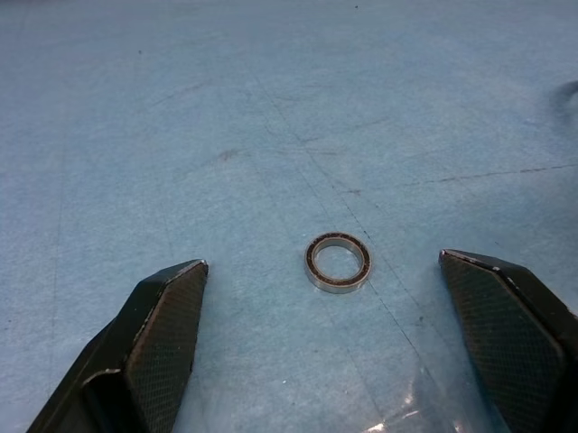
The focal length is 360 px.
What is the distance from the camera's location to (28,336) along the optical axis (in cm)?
10.0

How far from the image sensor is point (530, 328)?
6.5cm

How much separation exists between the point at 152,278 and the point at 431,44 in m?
0.219

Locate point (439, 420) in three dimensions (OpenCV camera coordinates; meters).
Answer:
(0.035, 0.046, 0.083)

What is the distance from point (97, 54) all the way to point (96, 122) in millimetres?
82

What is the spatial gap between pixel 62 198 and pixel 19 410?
7.7cm

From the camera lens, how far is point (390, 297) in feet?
0.342

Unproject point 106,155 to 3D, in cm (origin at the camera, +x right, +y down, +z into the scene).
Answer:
(-7.8, -2.9, 15.3)

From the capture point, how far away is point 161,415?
0.230 feet

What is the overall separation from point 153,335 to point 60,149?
0.416ft

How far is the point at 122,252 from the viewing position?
11.8 centimetres

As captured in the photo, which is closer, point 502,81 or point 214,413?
point 214,413

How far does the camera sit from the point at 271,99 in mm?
178

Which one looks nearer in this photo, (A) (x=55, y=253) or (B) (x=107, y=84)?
(A) (x=55, y=253)

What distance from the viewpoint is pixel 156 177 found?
14.1cm

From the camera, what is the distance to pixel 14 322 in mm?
103

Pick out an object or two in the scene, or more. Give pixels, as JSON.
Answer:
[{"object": "small thin metal ring", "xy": [339, 262]}]

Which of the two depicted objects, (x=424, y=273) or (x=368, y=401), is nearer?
(x=368, y=401)
